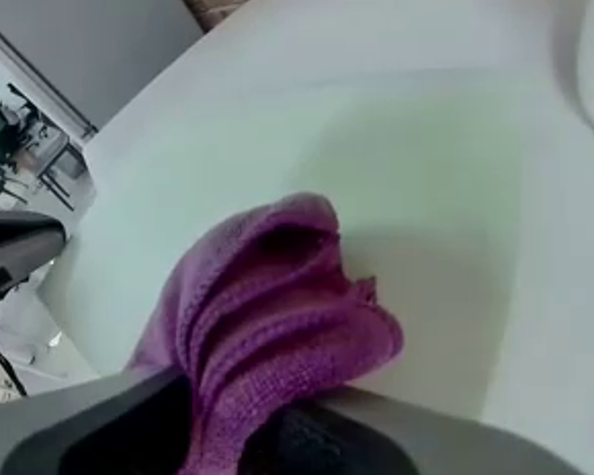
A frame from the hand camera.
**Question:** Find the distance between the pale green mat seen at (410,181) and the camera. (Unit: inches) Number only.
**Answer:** 8.6

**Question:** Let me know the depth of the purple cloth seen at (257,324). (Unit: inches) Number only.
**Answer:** 3.3

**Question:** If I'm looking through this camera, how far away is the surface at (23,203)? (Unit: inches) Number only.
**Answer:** 100.6

